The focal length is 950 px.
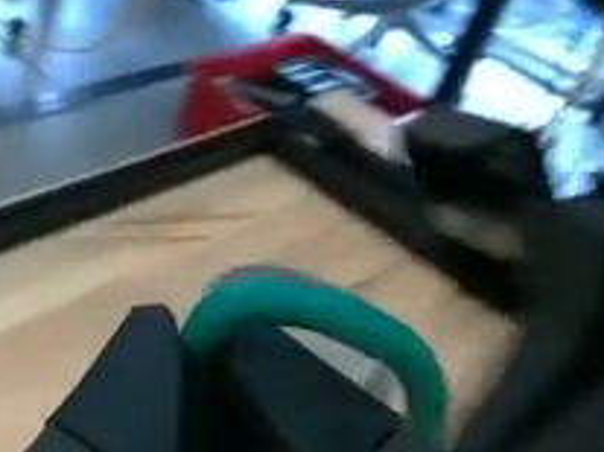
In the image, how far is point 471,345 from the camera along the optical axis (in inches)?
26.70

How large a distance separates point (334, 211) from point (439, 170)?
51.7cm

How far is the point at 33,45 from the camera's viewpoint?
2.830m

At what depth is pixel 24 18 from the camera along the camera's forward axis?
9.711 ft

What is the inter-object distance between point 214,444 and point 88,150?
2434 mm

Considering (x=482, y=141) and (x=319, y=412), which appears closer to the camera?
(x=319, y=412)

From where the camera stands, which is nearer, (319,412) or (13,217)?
(319,412)

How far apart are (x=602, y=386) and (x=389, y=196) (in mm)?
582

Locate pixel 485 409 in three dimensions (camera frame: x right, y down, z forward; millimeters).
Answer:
(33, 35, 193)

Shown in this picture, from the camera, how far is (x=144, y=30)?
3.185 meters

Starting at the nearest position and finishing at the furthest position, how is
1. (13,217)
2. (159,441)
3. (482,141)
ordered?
1. (159,441)
2. (482,141)
3. (13,217)

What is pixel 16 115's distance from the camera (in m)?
2.452

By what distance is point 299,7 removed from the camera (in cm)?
367.2

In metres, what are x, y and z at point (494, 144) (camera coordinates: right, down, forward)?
(0.044, -0.020, 0.238)

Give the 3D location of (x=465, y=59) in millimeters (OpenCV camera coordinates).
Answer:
(400, -426, 2543)

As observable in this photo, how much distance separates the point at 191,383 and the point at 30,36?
2.981 meters

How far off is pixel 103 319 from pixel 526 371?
0.398 metres

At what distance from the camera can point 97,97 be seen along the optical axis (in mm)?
2705

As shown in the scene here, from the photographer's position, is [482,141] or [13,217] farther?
[13,217]

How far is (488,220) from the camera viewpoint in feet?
0.825

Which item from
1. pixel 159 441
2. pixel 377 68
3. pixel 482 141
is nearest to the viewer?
pixel 159 441

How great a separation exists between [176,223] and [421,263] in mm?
191

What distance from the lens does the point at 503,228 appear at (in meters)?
0.246
